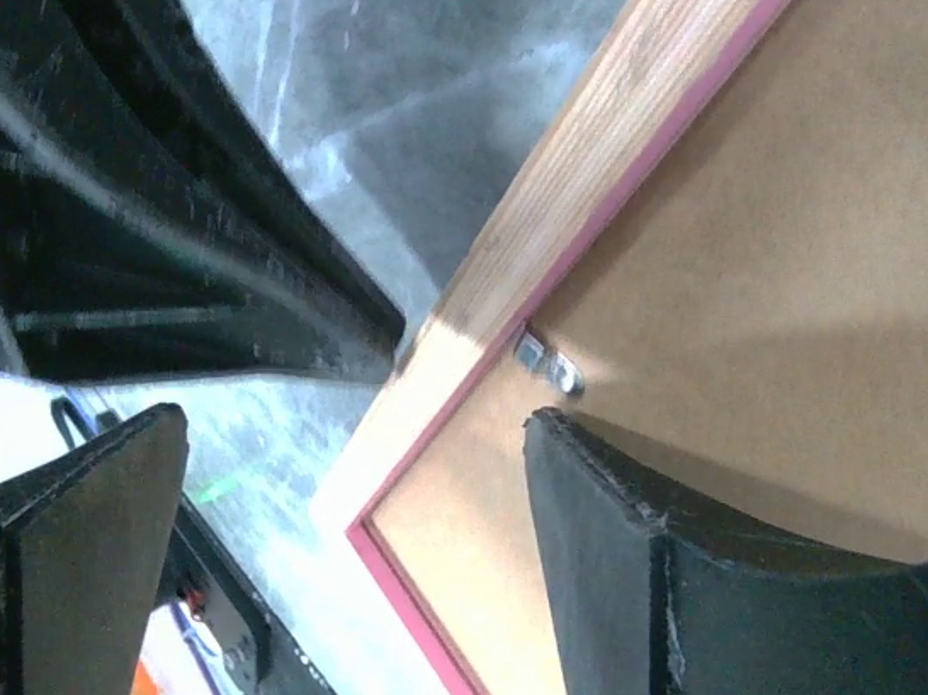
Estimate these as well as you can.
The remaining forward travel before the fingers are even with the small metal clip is 1.0 cm.
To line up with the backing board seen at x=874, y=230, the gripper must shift right.
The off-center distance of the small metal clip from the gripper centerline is 4.0 cm to the right.
